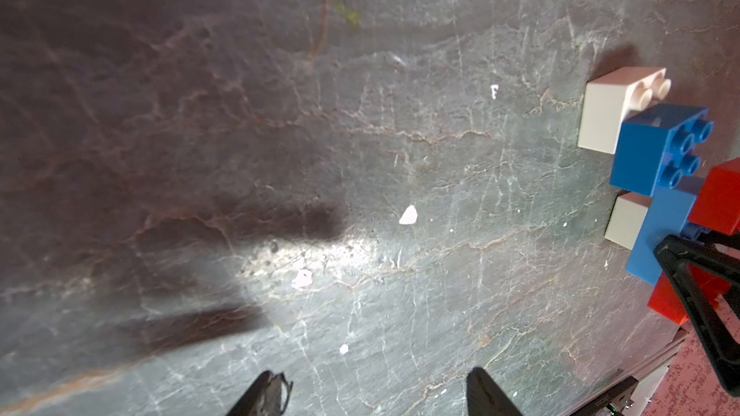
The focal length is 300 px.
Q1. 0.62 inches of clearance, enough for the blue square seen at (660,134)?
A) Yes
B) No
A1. B

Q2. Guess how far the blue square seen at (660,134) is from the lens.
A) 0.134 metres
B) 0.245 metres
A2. A

